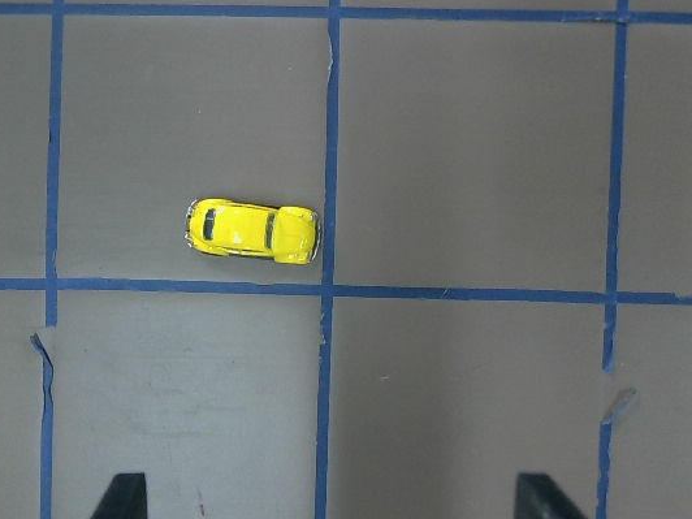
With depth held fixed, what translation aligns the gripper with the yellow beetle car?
Left by 6.1 cm, then up by 5.8 cm

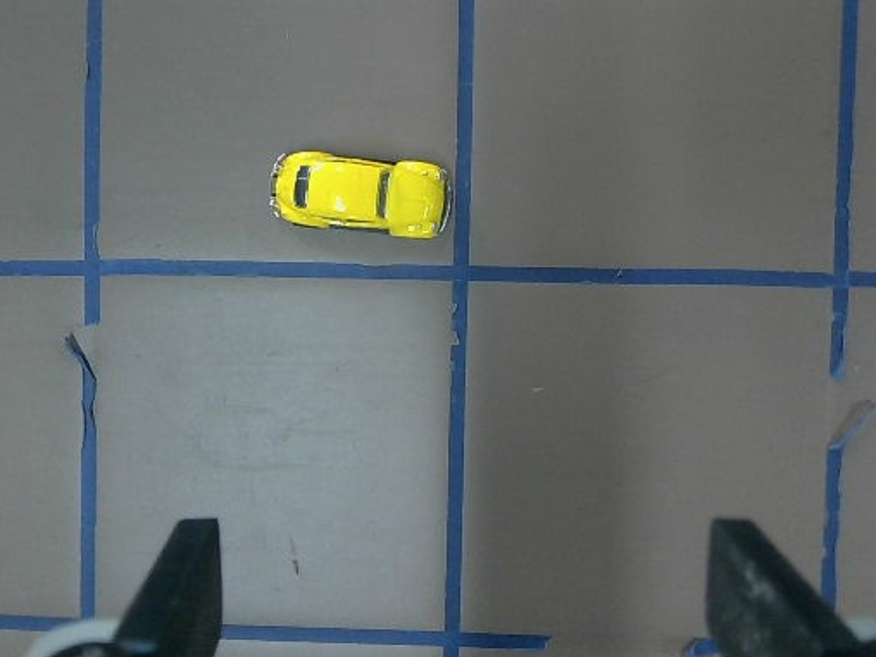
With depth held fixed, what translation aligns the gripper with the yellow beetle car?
Left by 6.0 cm, then up by 6.0 cm

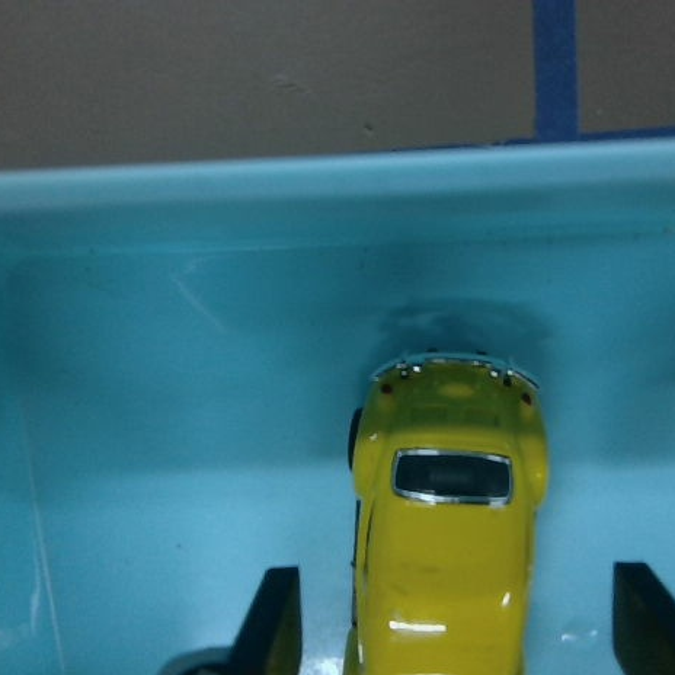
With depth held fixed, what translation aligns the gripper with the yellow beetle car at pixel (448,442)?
Left by 0.3 cm, then up by 4.1 cm

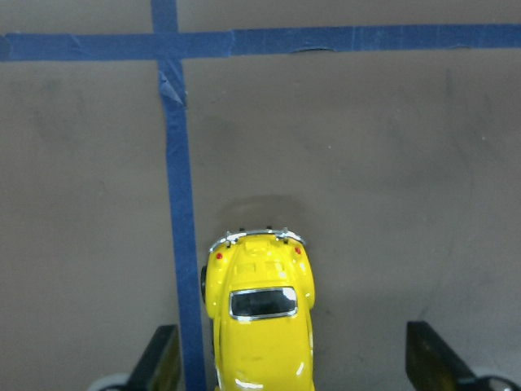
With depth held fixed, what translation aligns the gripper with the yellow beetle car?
Left by 1.4 cm, then up by 2.4 cm

